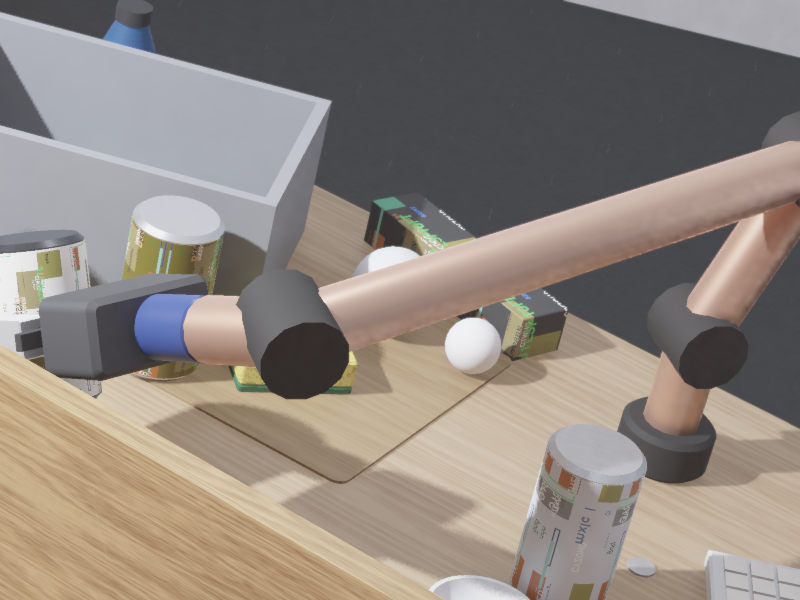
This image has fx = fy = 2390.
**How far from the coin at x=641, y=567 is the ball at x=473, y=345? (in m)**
0.24 meters

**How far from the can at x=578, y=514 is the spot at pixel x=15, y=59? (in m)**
0.68 meters

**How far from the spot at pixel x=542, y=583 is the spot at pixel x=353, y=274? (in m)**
0.37 meters

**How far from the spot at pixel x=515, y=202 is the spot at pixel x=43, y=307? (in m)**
2.54 meters

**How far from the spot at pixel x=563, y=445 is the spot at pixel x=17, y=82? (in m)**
0.64 meters

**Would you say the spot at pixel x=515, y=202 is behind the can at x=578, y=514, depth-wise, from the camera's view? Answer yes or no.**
yes

